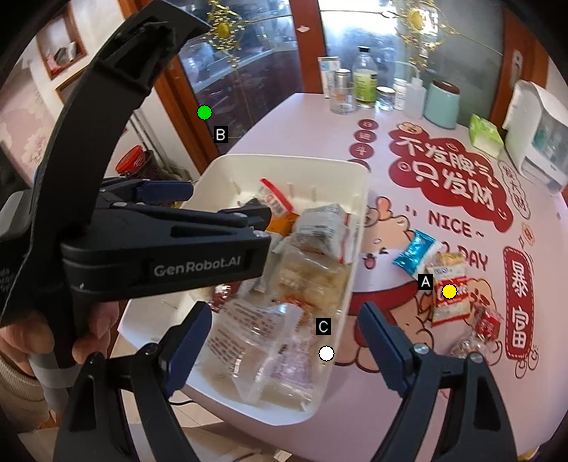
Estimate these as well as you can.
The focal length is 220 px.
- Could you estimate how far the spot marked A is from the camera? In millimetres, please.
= 213
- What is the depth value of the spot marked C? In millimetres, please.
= 224
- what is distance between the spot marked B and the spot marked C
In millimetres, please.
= 1158
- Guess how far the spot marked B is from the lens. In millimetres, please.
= 914
